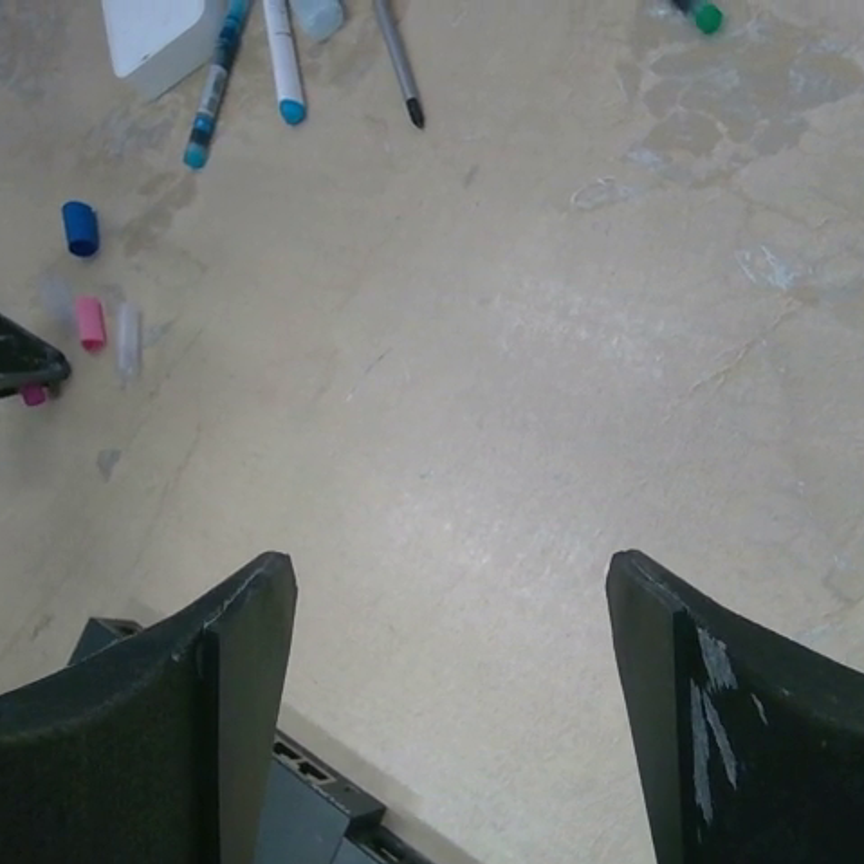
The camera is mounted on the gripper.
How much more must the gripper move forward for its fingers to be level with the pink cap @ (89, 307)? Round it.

27 cm from the fingertips.

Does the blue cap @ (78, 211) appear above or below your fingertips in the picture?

The blue cap @ (78, 211) appears above the fingertips in the picture.

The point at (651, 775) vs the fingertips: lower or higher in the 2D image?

The point at (651, 775) is lower in the 2D image.

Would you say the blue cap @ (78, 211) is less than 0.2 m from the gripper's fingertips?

no

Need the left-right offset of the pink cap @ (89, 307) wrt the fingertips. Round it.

Probably 20 cm left.

